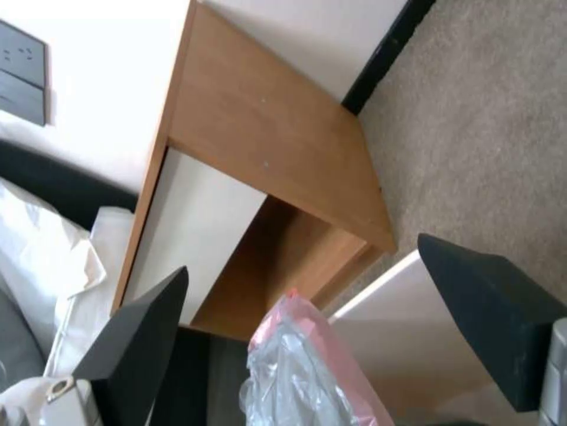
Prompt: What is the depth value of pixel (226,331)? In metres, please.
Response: 0.685

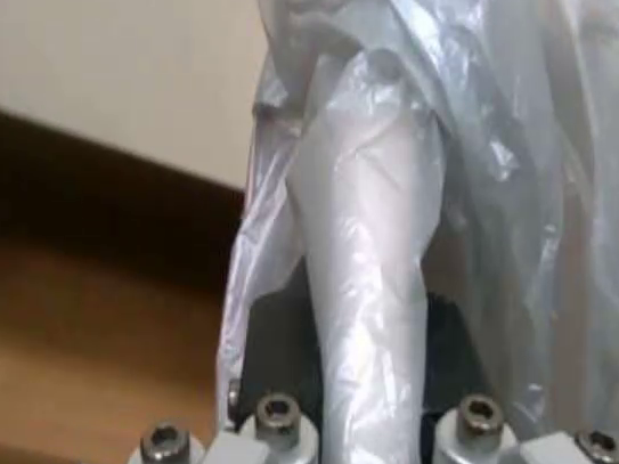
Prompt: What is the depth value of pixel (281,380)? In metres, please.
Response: 0.105

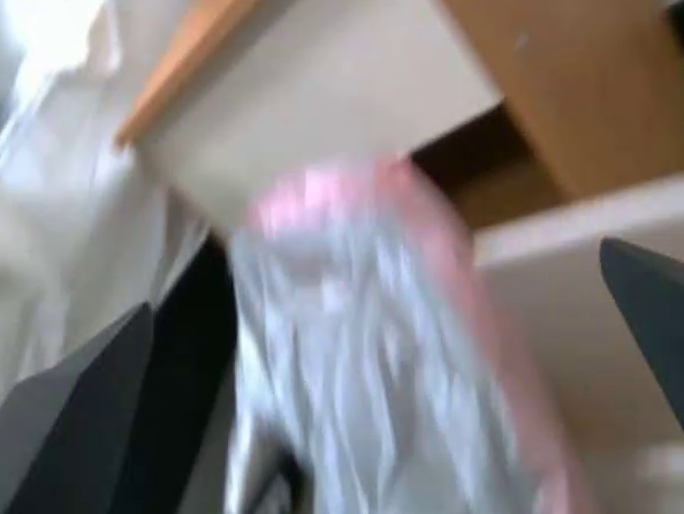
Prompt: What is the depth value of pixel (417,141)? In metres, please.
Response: 0.431

